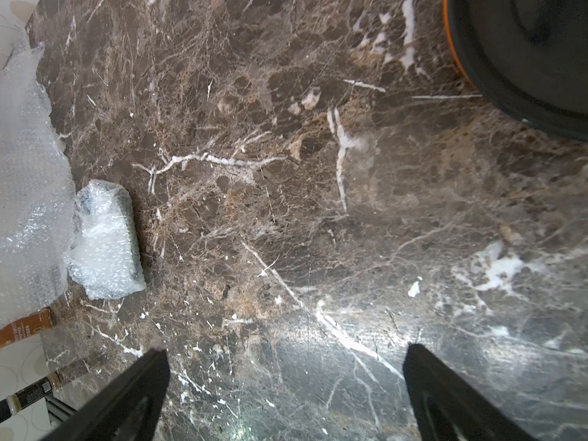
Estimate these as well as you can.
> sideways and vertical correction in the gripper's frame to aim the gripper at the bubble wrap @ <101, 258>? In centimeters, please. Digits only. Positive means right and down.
[-23.3, 9.2]
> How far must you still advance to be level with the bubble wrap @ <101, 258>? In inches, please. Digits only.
7.6
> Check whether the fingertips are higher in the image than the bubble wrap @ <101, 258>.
no
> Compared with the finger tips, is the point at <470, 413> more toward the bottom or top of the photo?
bottom
